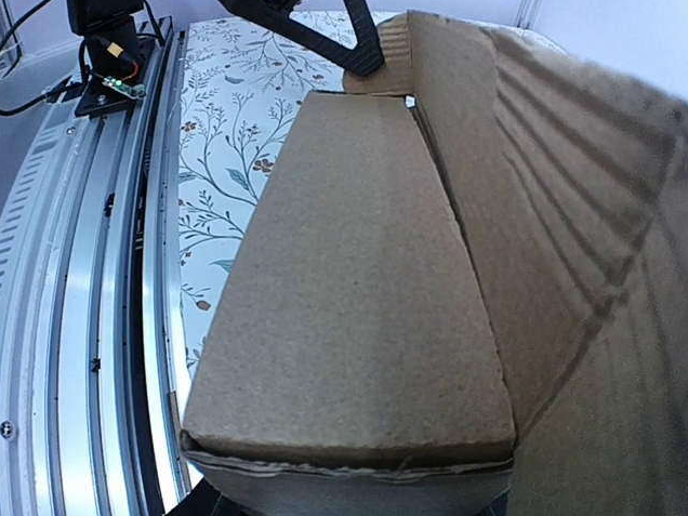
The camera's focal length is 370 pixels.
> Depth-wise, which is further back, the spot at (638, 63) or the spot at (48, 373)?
The spot at (638, 63).
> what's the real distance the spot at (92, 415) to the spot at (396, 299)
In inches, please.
7.2 inches.
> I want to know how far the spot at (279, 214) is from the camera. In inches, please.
3.3 inches.
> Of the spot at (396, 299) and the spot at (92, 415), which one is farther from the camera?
The spot at (92, 415).
